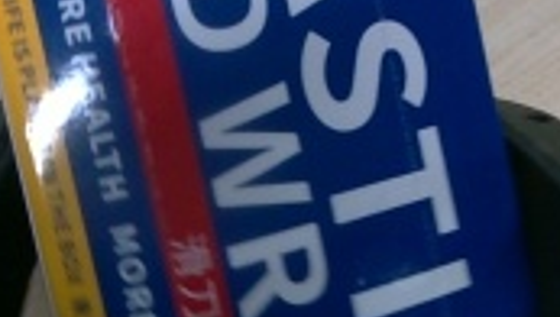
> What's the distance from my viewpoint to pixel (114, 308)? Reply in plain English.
About 66 mm from the camera.
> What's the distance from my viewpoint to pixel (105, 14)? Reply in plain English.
About 65 mm from the camera.
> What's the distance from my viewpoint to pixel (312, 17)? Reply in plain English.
About 69 mm from the camera.
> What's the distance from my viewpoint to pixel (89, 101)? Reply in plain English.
About 65 mm from the camera.
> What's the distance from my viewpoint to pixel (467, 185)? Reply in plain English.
About 77 mm from the camera.
